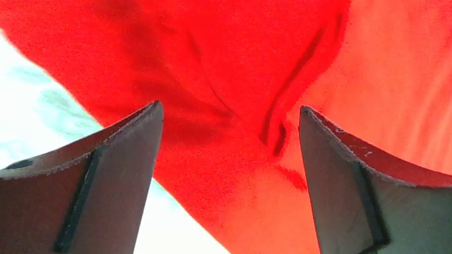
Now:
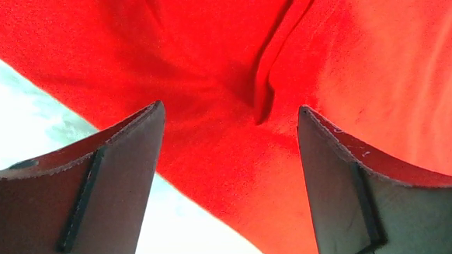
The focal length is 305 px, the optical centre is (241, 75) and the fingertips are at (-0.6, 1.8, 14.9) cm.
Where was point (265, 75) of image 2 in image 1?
[280, 118]
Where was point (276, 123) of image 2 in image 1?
[287, 160]
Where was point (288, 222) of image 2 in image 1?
[288, 248]
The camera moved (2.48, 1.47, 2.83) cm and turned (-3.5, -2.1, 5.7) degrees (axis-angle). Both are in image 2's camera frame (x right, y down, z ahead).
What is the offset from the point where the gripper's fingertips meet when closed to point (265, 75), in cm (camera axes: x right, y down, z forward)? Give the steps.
In image 1: (280, 118)
Lens distortion: small
With the camera's turn undone = (280, 118) rotated by (3.5, 2.1, -5.7) degrees = (294, 95)
Parallax in x = 294 - 265 = 29 px
Pixels from centre = 294 - 241 = 53 px
Depth = (focal length * move right - pixels from centre * move ahead) / parallax = (305 * 2.48 - 53 * 2.83) / 29 = (756.4 - 149.99) / 29 = 606.41 / 29 = 20.9 cm
Right of the camera = (x - centre x) * depth / focal length = (265 - 241) * 20.9 / 305 = 1.6 cm
Down from the camera = (y - centre y) * depth / focal length = (75 - 75) * 20.9 / 305 = 0.0 cm
Offset = (right, down, depth) - fingertips = (1.6, 0.0, 20.9) - (-0.6, 1.8, 14.9) = (2.2, -1.8, 6.0) cm
Between the fingers? no
